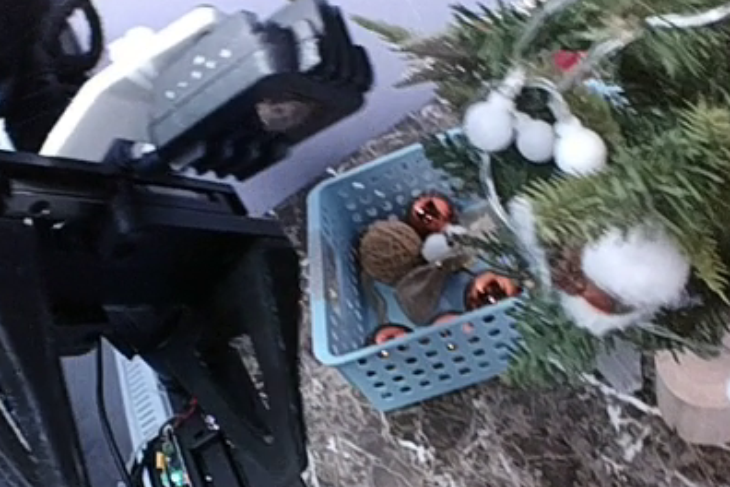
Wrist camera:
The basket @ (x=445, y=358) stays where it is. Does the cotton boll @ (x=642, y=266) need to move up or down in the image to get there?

Down

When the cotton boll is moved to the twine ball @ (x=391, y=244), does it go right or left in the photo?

Left

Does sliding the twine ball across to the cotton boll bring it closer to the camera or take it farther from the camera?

Closer

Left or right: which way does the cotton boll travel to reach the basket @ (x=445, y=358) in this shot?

Left

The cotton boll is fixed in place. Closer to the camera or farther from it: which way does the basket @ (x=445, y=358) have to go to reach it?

Closer

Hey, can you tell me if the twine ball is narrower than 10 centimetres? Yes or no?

Yes

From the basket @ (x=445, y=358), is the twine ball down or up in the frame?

Up

